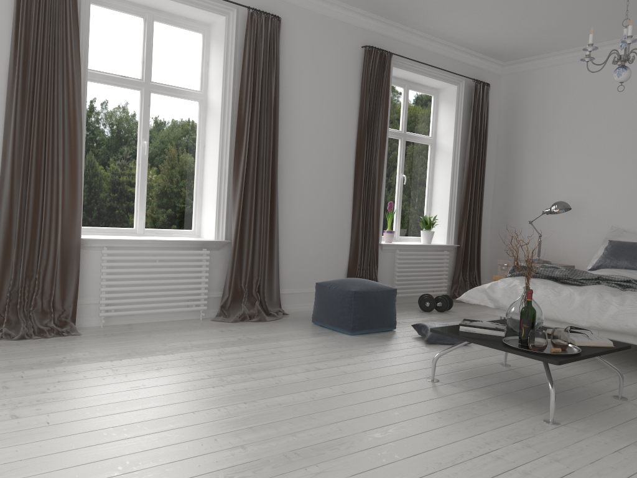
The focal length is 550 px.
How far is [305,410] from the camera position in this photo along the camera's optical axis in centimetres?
269

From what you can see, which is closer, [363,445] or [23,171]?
[363,445]

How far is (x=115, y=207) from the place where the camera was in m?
4.62

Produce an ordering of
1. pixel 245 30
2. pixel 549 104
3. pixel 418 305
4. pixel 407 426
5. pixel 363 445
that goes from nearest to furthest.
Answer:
pixel 363 445, pixel 407 426, pixel 245 30, pixel 418 305, pixel 549 104

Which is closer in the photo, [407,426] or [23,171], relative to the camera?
[407,426]

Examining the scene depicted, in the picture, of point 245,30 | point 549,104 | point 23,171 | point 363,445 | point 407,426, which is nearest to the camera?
point 363,445

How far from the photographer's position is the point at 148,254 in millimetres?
4464

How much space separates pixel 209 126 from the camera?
496 centimetres

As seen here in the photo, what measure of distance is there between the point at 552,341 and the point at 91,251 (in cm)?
325

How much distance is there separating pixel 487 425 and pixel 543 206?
467cm

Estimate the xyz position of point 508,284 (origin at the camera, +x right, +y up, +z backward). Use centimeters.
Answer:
(155, -37, -449)

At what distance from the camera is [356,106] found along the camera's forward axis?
5.70m

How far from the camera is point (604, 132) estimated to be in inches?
241

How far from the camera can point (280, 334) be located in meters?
4.32

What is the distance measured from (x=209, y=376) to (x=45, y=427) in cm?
98

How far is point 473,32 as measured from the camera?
19.7 feet

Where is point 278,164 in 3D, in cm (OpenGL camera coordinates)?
(-38, 70, -516)

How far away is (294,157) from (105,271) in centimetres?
204

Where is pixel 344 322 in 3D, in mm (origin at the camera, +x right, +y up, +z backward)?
(208, -668, -4437)

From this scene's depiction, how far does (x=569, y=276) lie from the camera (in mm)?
4483

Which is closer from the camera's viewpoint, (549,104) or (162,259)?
(162,259)

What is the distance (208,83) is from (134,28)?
75cm

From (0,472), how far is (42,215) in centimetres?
235
